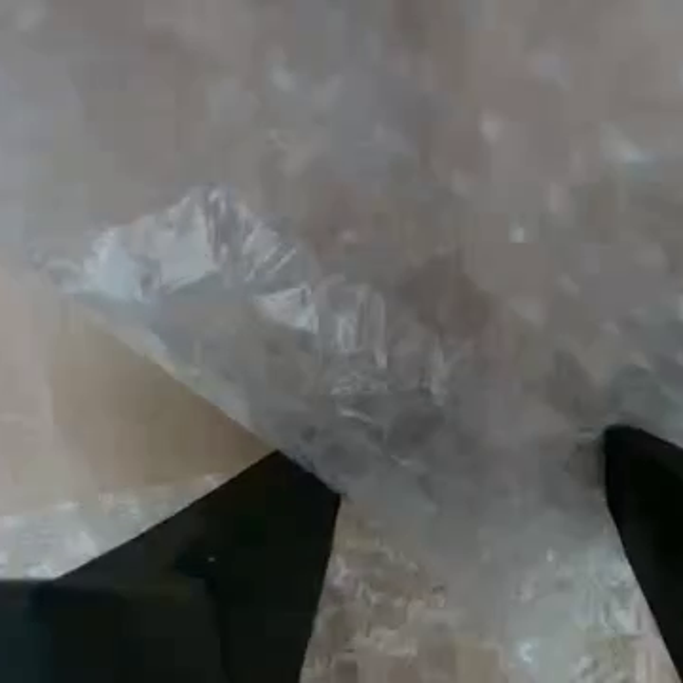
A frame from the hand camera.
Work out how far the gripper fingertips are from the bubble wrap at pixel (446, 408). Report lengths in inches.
0.8 inches

